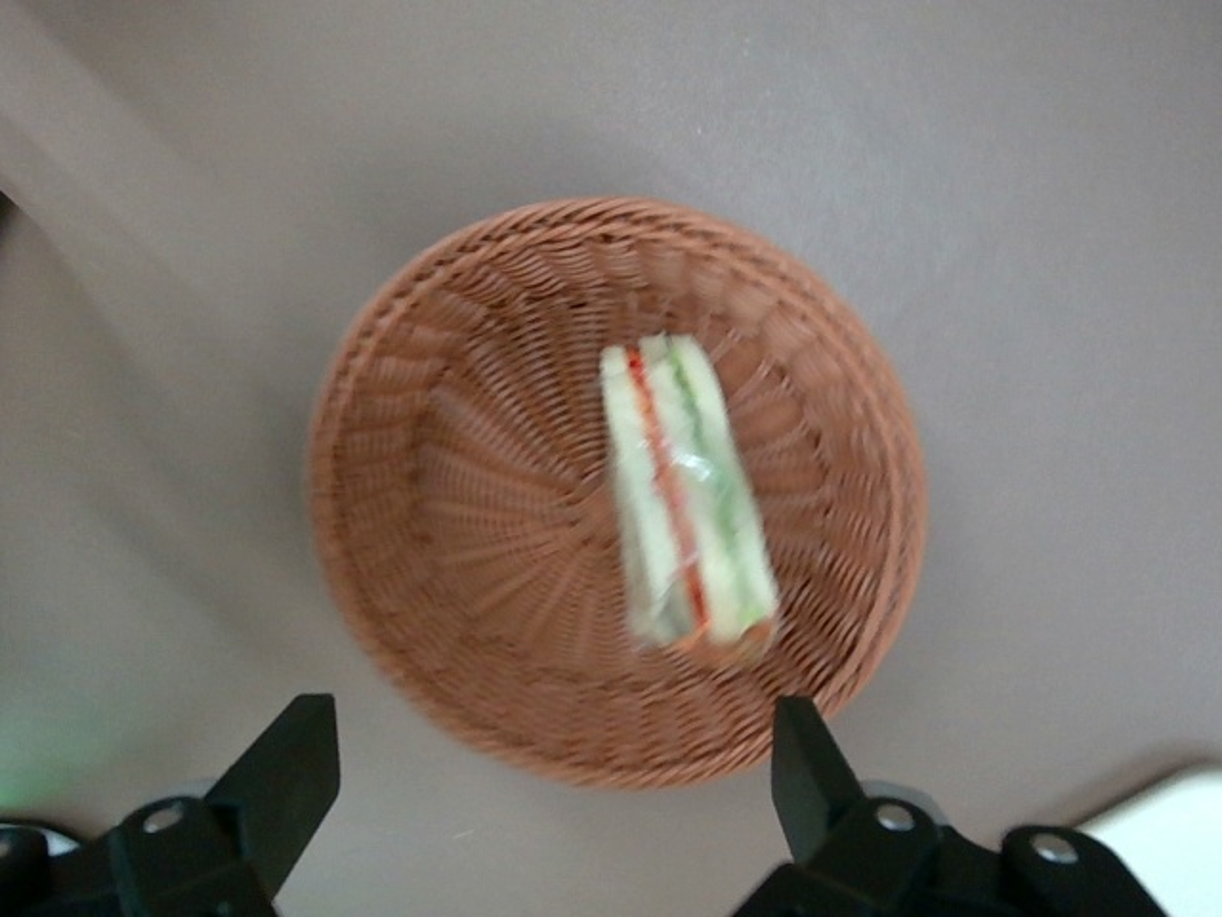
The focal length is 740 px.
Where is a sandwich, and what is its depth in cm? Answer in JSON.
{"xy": [686, 488], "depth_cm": 30.1}
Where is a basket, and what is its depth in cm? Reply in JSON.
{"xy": [422, 480], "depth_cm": 39.9}
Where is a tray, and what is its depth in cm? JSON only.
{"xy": [1169, 841], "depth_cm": 40.1}
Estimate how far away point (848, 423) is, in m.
0.334
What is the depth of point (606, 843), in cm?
46.7
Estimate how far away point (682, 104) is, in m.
0.339
